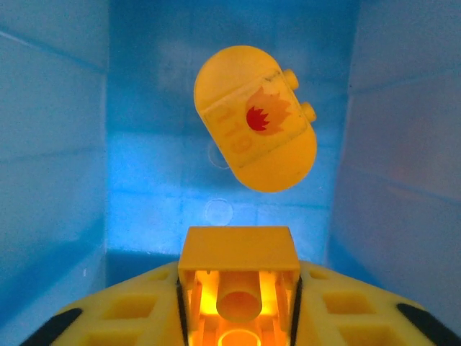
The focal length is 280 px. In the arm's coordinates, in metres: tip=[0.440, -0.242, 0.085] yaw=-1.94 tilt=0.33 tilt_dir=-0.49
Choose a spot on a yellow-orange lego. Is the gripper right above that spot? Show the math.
Yellow-orange lego: at (238, 254)
Where the gripper would land: (238, 276)
Gap right in the picture ≈ -0.001 m
Gap up in the picture ≈ 0.013 m
Picture right, in the arm's axes = (cos(yaw), sin(yaw)) = (cos(-1.94), sin(-1.94)) = (-0.361, -0.933)
Picture up, in the arm's axes = (-sin(yaw), cos(yaw)) = (0.933, -0.361)
Move = gap right × picture right + gap up × picture up = -0.001 × (-0.361, -0.933) + 0.013 × (0.933, -0.361) = (0.012, -0.004) m
Target = tip + move = (0.440, -0.242) + (0.012, -0.004) = (0.452, -0.246) m
Distance to move = √(0.012² + (-0.004)²) = 0.013 m
Lined up (within 0.02 m)? 0.013 < 0.02, so yes
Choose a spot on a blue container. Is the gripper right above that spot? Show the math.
Blue container: at (65, 166)
Where the gripper would land: (238, 276)
Gap right in the picture ≈ -0.070 m
Gap up in the picture ≈ 0.035 m
Picture right, in the arm's axes = (cos(yaw), sin(yaw)) = (cos(-1.94), sin(-1.94)) = (-0.361, -0.933)
Picture up, in the arm's axes = (-sin(yaw), cos(yaw)) = (0.933, -0.361)
Move = gap right × picture right + gap up × picture up = -0.070 × (-0.361, -0.933) + 0.035 × (0.933, -0.361) = (0.058, 0.053) m
Target = tip + move = (0.440, -0.242) + (0.058, 0.053) = (0.498, -0.189) m
Distance to move = √(0.058² + 0.053²) = 0.079 m
Lined up (within 0.02 m)? 0.079 ≥ 0.02, so no
